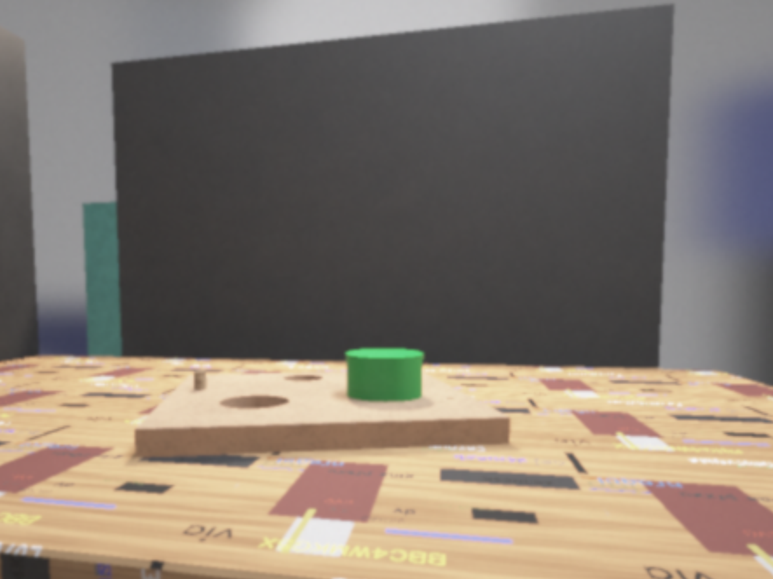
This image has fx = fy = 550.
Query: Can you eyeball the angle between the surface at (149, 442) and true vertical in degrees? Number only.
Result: 0
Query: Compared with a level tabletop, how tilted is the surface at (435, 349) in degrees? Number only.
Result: 90
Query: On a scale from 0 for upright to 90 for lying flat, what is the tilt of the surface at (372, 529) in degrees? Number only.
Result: 90
